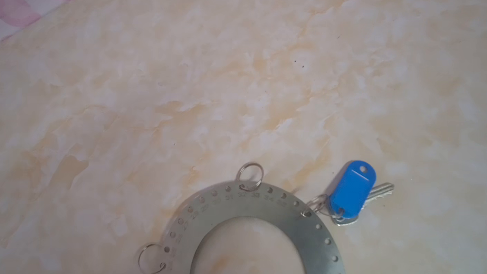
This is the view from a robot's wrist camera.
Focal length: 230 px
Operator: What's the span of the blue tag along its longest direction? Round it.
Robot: 4 cm
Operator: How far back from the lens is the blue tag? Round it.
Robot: 18 cm
